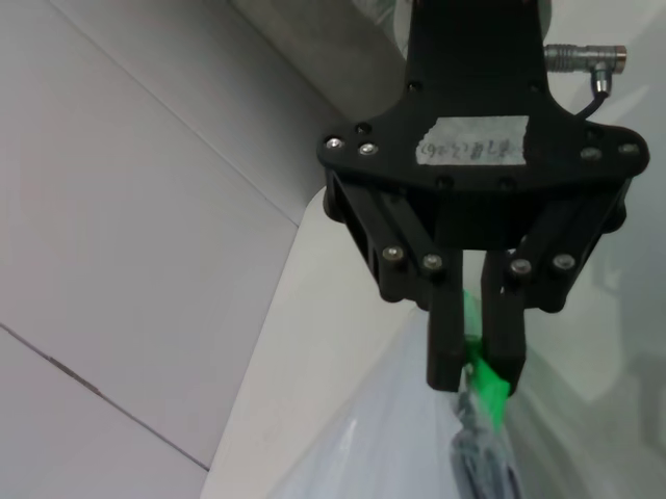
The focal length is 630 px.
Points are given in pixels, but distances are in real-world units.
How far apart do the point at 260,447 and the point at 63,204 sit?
0.985ft

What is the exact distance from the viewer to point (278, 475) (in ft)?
1.525

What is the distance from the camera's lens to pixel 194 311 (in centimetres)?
66.4

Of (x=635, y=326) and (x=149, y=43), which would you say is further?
(x=149, y=43)

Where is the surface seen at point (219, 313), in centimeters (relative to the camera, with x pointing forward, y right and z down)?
(68.8, -11.6, 6.7)

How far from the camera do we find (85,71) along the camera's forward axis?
2.390 feet

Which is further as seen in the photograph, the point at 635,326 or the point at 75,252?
the point at 75,252

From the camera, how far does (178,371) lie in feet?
1.998

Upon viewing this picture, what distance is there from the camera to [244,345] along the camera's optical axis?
27.18 inches

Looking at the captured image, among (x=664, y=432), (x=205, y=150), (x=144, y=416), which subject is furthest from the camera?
(x=205, y=150)

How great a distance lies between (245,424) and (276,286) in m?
0.242

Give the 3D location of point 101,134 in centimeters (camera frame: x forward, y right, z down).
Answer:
(69.7, -24.5, -12.9)

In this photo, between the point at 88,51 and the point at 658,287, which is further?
the point at 88,51

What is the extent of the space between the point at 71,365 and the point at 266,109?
1.898ft

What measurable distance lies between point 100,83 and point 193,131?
129 millimetres

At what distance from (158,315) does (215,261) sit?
121 millimetres

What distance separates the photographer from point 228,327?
27.06 inches

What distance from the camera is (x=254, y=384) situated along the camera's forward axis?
62.3 cm

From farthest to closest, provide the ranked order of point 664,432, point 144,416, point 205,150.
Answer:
point 205,150 → point 144,416 → point 664,432

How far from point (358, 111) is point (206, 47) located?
0.361 meters

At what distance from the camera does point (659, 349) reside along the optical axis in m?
0.277

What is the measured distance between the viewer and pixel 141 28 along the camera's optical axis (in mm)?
854

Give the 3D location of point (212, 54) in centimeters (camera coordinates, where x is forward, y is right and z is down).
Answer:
(95.9, -17.0, -29.8)
